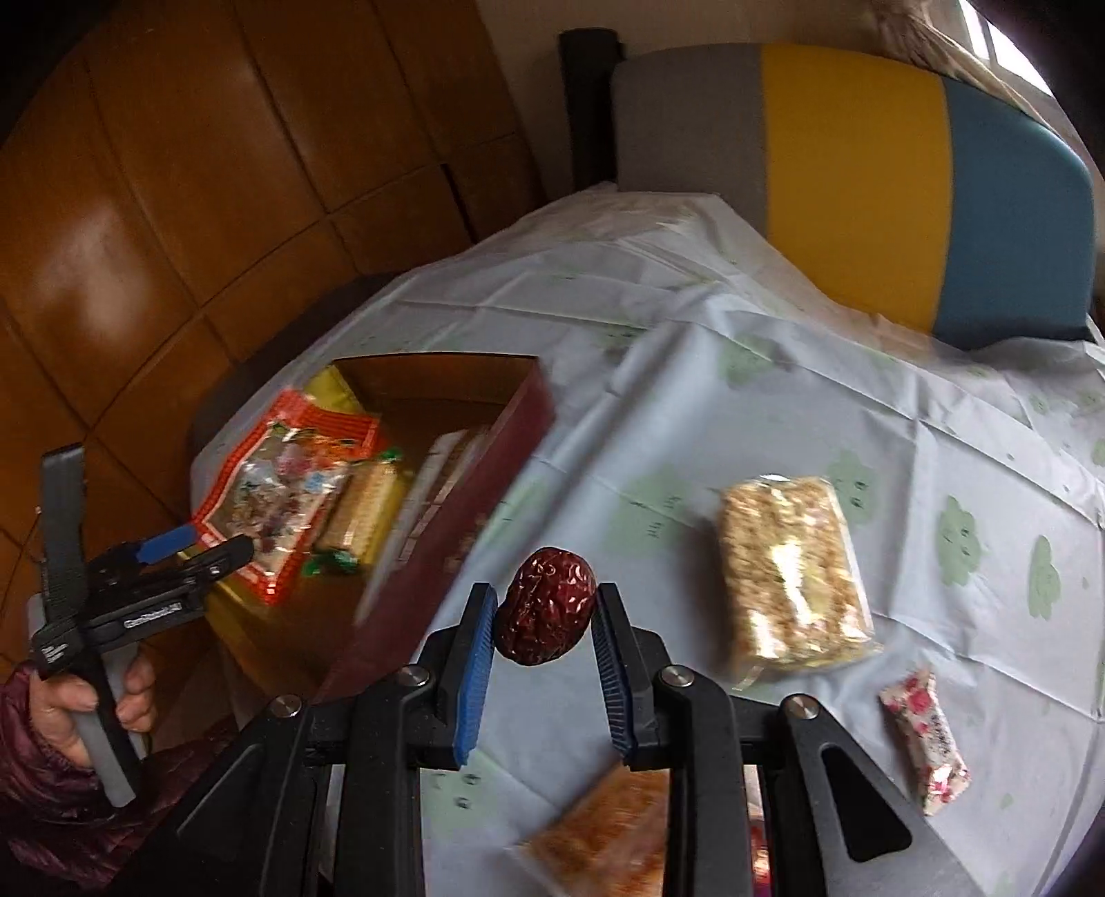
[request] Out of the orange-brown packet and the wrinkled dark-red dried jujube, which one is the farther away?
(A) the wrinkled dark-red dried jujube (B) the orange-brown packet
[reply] (B)
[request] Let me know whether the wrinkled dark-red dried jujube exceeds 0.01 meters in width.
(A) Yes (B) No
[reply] (A)
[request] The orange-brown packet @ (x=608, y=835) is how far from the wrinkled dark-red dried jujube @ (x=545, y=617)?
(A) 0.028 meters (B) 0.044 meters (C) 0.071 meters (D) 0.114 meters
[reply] (D)
